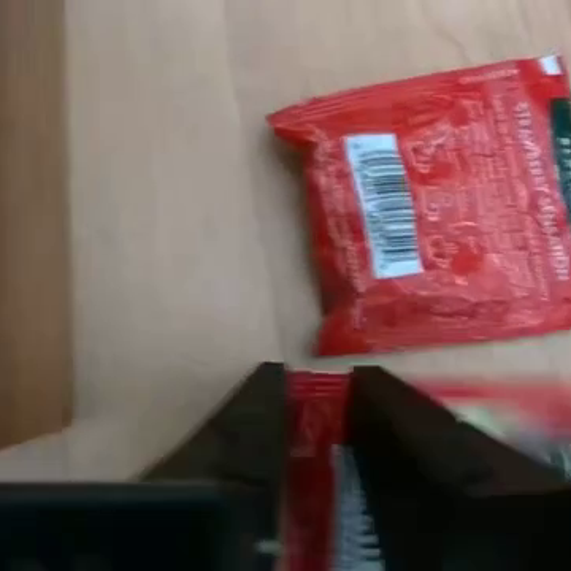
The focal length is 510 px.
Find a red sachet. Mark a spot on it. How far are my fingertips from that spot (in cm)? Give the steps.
Where the fingertips would meet: pixel (317, 373), depth ≈ 10.9 cm
Red sachet: pixel (460, 235), depth ≈ 9.1 cm
Forward = object depth − fingertip depth = 9.1 − 10.9 = -1.8 cm
Right of the fingertips ≈ 2.4 cm
Down from the fingertips ≈ -2.8 cm
Straight-line distance = √(forward² + right² + down²) = √((-1.8)² + 2.4² + (-2.8)²) = 4.1 cm
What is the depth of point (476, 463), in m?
0.06
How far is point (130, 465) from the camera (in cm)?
8.7
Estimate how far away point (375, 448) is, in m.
0.08
